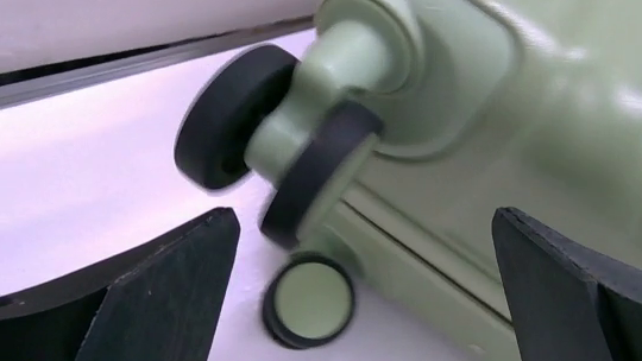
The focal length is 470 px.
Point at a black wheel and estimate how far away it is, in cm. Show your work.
Position in the image: (321, 173)
Endpoints: (272, 240), (367, 109)
Span in the image = sqrt((367 - 272)**2 + (240 - 109)**2) = 162 px
Actual span ~ 5.2 cm
Distance = focal length * actual span / span in the image = 470 * 5.2 / 162 = 15.1 cm
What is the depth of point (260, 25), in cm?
45.0
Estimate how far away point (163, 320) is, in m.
0.101
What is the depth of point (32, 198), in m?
0.314
